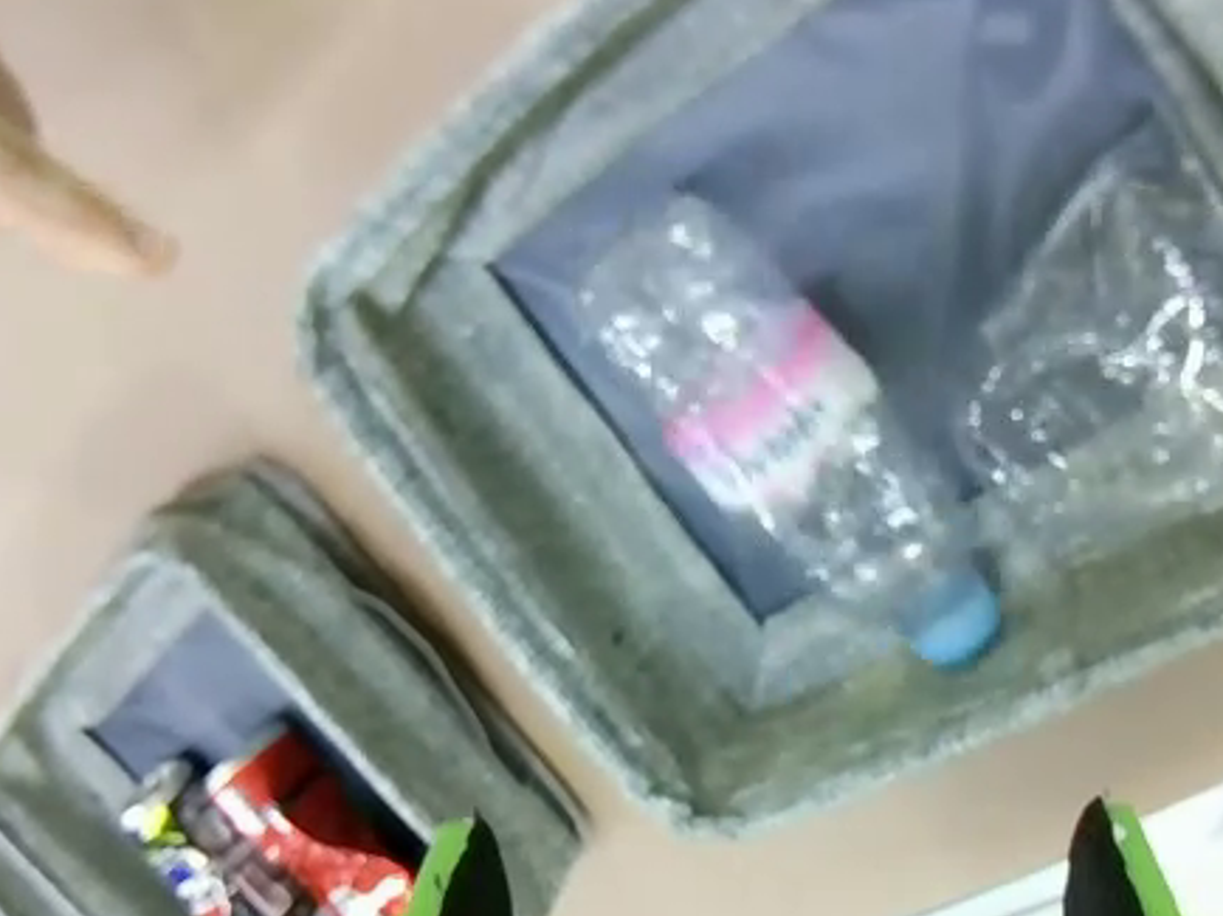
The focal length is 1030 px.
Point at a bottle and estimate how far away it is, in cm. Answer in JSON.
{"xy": [767, 404], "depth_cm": 28.9}
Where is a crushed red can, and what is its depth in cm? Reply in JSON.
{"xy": [277, 793], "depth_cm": 43.1}
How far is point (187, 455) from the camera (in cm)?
41.0
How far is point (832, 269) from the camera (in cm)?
31.2
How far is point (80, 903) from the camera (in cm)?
47.9
